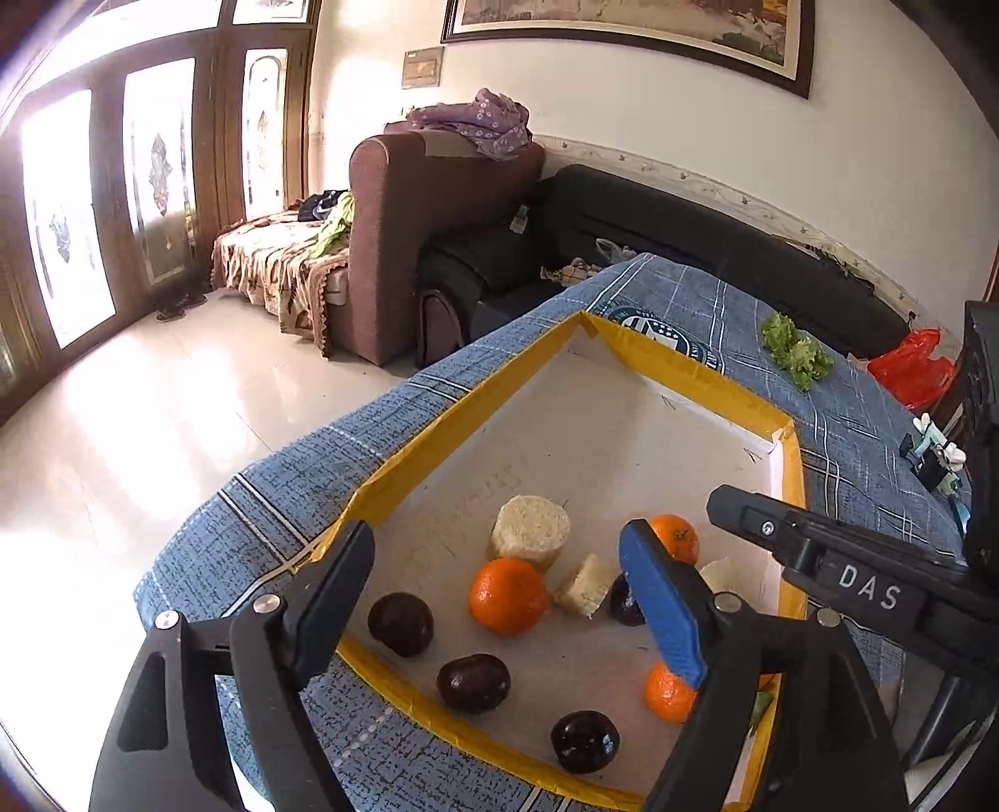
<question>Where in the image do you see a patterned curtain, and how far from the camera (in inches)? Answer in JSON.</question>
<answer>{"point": null, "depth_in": null}</answer>
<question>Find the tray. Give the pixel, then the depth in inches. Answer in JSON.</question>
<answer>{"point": [687, 369], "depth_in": 12.3}</answer>
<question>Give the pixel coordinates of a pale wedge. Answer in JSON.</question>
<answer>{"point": [584, 586]}</answer>
